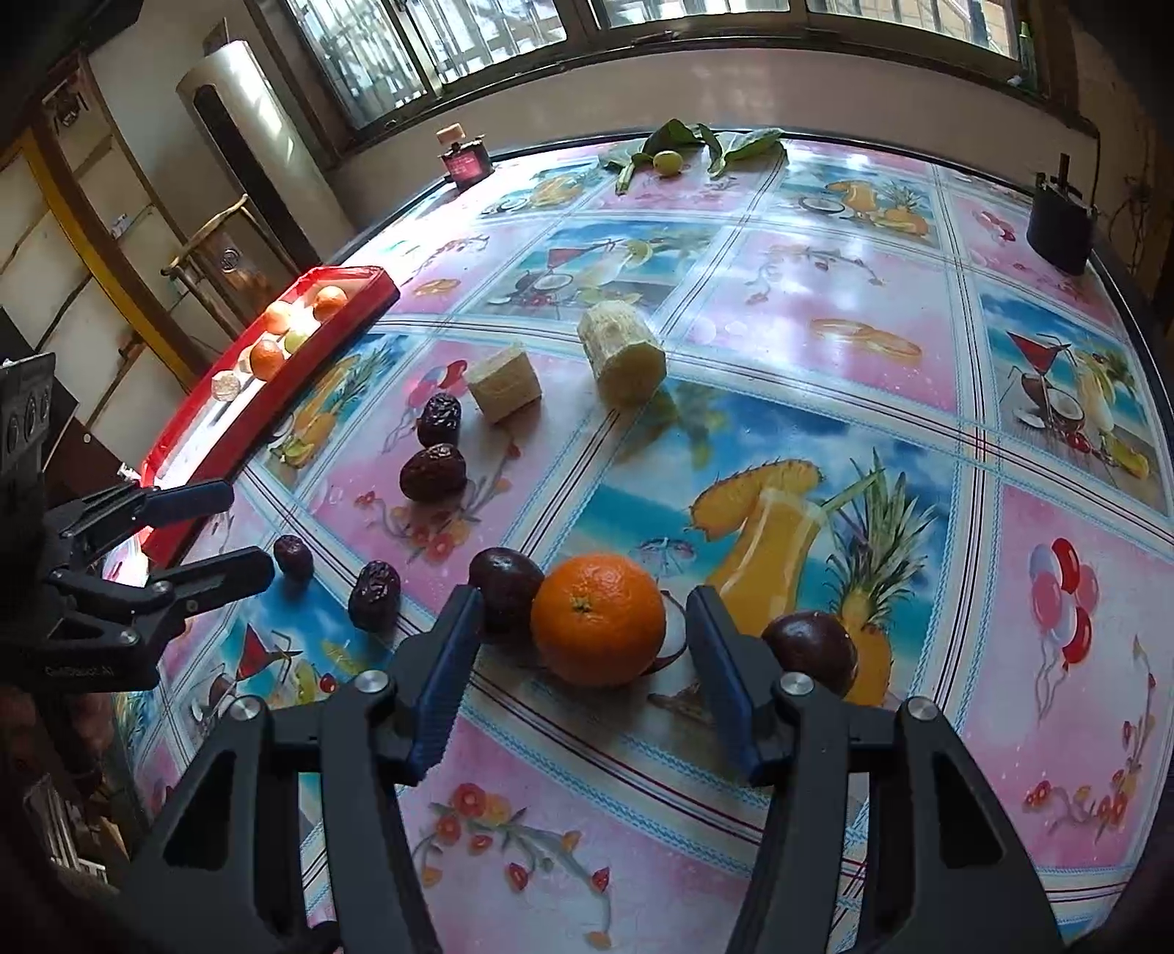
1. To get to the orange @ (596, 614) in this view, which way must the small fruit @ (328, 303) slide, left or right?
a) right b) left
a) right
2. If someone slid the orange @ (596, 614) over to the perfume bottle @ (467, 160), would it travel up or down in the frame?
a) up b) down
a) up
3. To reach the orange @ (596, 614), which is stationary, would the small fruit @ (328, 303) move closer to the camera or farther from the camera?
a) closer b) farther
a) closer
